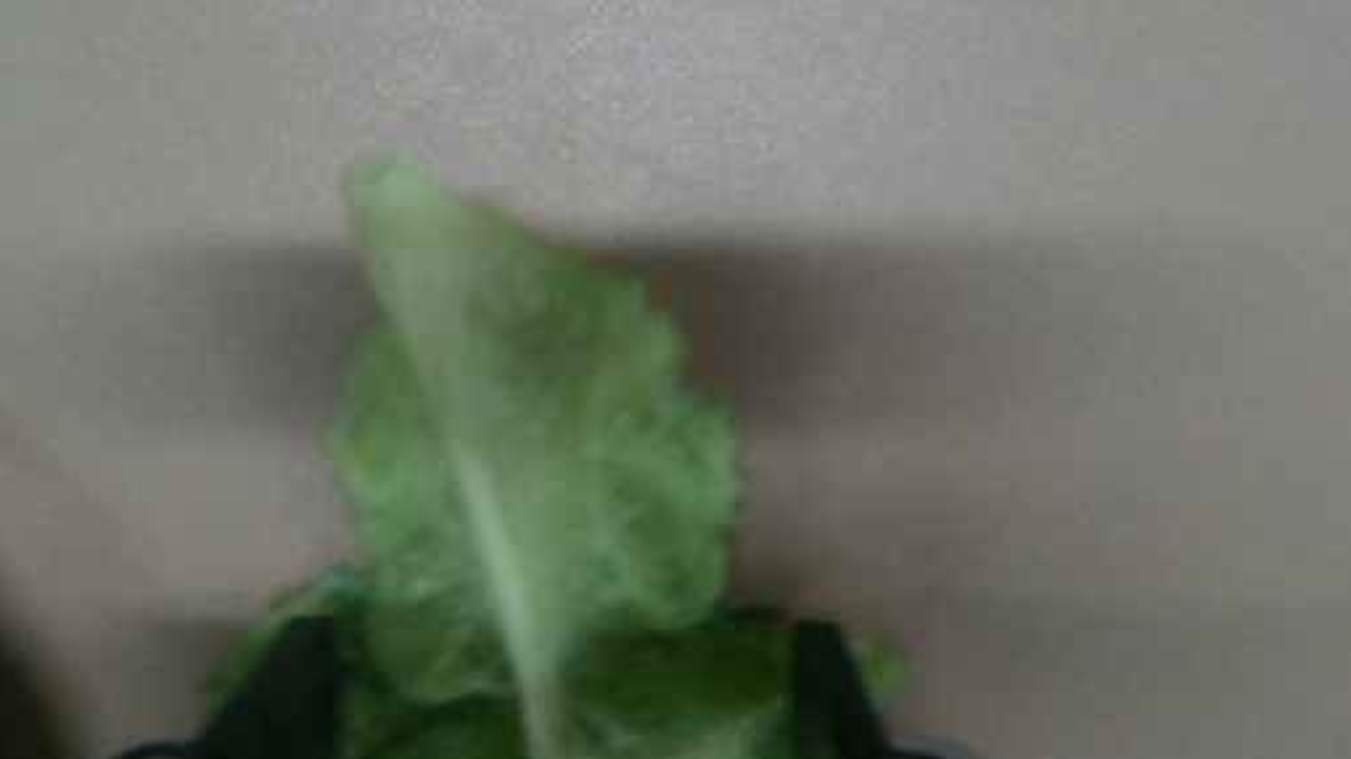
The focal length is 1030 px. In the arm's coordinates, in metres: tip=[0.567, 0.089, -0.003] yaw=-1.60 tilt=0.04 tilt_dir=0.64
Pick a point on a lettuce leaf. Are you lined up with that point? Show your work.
Lettuce leaf: at (567, 747)
Where the gripper would land: (568, 667)
Gap right in the image ≈ 0.002 m
Gap up in the image ≈ -0.003 m
Image right, in the arm's axes = (cos(yaw), sin(yaw)) = (cos(-1.60), sin(-1.60)) = (-0.029, -1.000)
Image up, in the arm's axes = (-sin(yaw), cos(yaw)) = (1.000, -0.029)
Move = gap right × image right + gap up × image up = 0.002 × (-0.029, -1.000) + (-0.003) × (1.000, -0.029) = (-0.003, -0.002) m
Target = tip + move = (0.567, 0.089) + (-0.003, -0.002) = (0.564, 0.087) m
Length of the move = √((-0.003)² + (-0.002)²) = 0.004 m
Lined up (within 0.02 m)? 0.004 < 0.02, so yes
